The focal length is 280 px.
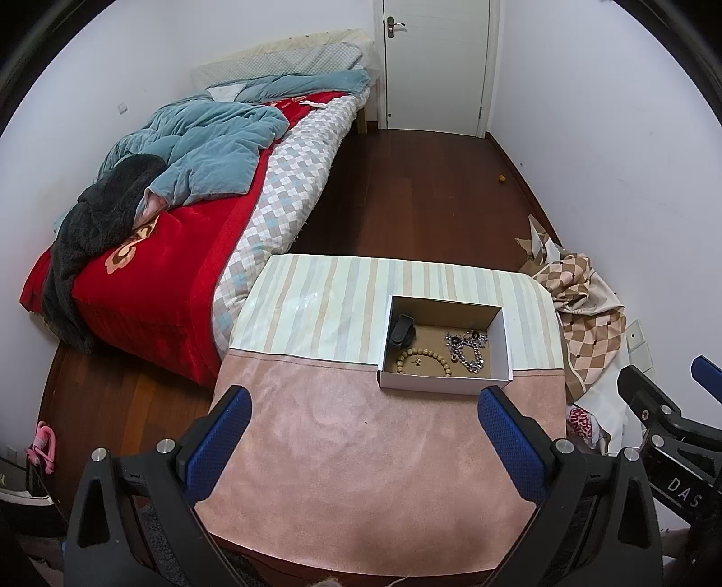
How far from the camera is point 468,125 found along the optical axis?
6.139 ft

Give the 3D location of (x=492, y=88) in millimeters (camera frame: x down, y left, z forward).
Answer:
(-1756, -1042, 1526)

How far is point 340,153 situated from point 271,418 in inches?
72.85

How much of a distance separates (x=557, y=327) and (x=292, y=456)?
509mm

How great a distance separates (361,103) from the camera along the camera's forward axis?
4.409 feet

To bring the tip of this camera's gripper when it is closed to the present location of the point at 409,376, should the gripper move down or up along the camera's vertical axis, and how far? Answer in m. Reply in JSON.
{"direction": "down", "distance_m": 0.054}

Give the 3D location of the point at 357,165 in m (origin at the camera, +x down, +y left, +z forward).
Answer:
(-0.912, 0.039, 1.624)

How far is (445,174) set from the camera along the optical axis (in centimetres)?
154.8

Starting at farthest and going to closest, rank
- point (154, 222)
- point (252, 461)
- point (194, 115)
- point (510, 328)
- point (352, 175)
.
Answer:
point (352, 175) → point (194, 115) → point (154, 222) → point (510, 328) → point (252, 461)

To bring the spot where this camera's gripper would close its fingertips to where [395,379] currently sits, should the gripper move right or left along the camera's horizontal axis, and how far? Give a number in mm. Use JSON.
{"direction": "right", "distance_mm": 43}

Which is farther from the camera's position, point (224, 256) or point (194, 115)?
point (194, 115)

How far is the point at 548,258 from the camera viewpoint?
840 millimetres

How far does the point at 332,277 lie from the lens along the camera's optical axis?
1.713 ft

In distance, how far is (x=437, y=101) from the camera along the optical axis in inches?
68.19

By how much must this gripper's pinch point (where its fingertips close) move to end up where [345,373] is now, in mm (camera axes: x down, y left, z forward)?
(67, 27, 284)

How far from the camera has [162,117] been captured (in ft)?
2.648

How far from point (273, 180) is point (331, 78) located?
1251 millimetres

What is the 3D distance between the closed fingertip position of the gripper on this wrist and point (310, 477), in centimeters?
29.0

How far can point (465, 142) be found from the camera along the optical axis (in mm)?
1877

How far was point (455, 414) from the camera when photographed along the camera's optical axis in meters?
0.367

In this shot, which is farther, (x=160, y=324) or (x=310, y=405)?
(x=160, y=324)

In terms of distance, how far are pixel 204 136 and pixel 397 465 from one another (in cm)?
111.2

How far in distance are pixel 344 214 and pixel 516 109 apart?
1404 millimetres

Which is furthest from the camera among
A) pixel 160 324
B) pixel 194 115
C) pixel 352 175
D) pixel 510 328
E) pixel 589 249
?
pixel 352 175

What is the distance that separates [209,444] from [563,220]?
147.5 cm

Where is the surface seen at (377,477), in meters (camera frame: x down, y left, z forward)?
(0.232, -0.019, 0.324)

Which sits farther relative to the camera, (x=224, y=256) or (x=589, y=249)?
(x=589, y=249)
